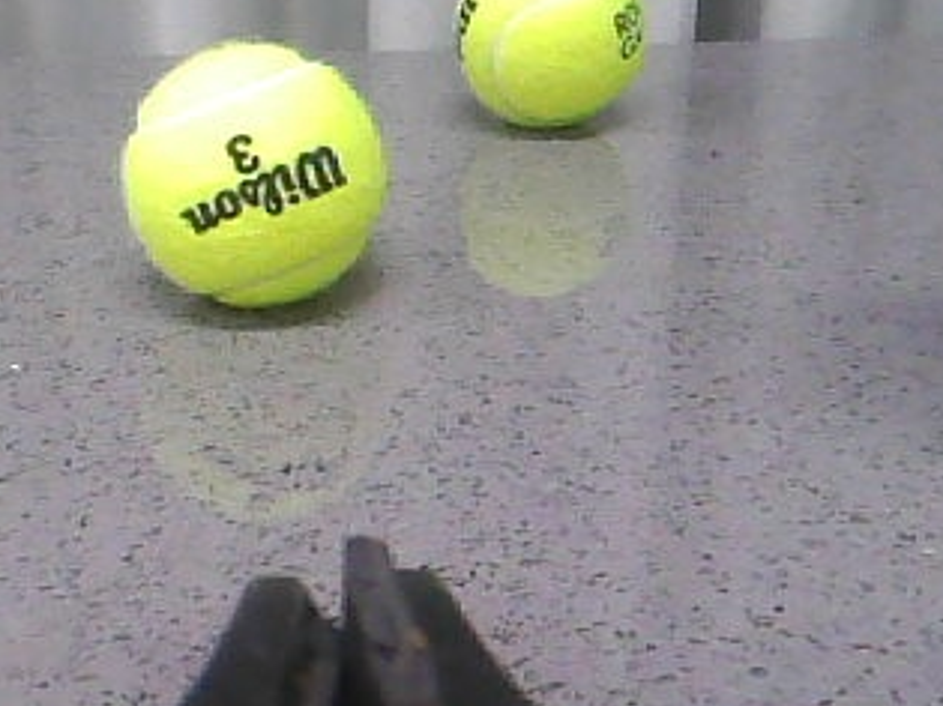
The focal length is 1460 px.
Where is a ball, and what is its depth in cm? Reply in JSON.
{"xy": [255, 177], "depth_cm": 35.9}
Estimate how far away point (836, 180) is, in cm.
46.8
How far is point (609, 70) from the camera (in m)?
0.509
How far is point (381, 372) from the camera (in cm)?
35.6
